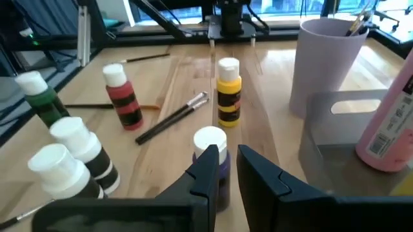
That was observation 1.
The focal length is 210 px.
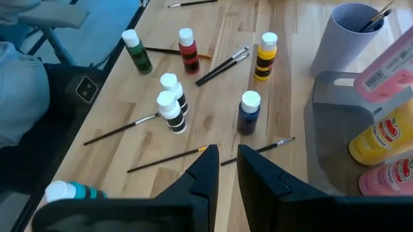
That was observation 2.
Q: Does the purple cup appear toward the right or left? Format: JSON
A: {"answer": "right"}
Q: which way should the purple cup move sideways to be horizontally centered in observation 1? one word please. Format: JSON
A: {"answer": "left"}
